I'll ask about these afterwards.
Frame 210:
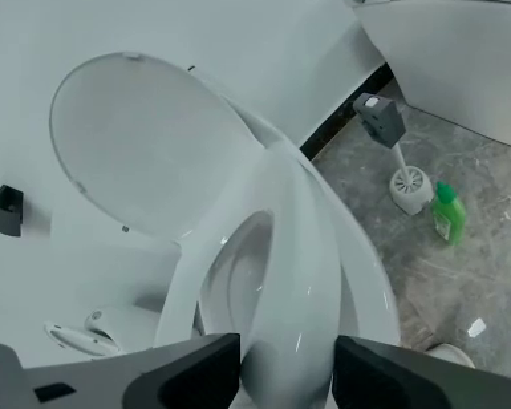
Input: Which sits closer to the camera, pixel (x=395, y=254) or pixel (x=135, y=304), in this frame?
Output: pixel (x=395, y=254)
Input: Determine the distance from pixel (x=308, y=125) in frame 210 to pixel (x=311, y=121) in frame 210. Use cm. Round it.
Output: 2
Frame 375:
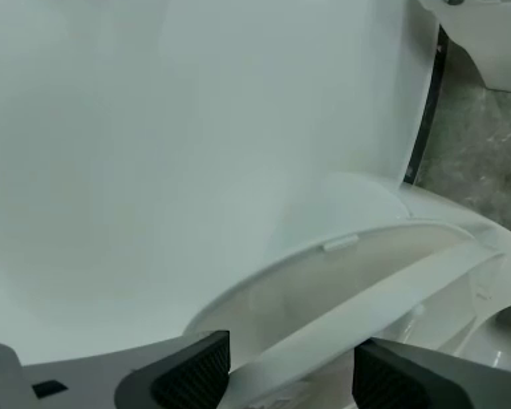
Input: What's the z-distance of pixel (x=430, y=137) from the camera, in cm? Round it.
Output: 58
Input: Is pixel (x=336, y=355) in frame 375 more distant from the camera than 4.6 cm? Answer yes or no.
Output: yes
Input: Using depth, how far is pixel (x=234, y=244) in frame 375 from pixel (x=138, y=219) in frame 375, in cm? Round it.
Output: 21
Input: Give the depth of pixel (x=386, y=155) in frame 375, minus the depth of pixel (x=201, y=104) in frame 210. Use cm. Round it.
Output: 19
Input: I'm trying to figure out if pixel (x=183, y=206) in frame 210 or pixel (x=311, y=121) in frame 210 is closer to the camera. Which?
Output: pixel (x=183, y=206) in frame 210
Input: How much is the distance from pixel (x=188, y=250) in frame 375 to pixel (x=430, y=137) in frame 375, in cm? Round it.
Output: 88
